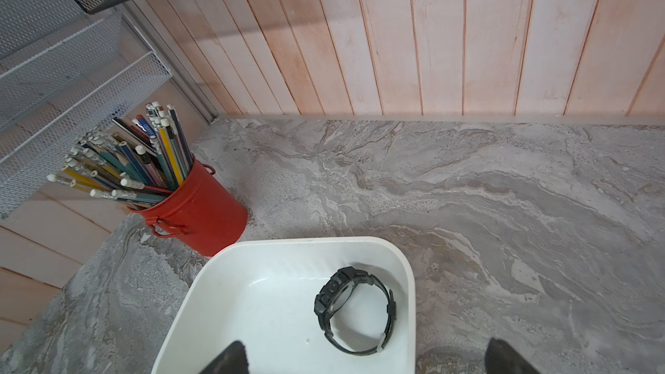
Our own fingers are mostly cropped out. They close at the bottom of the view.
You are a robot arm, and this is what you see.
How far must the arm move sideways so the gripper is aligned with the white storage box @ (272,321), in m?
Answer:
left by 0.118 m
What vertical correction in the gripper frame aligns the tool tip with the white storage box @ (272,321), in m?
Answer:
down by 0.173 m
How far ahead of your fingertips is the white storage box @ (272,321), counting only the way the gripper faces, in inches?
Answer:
6.5 in
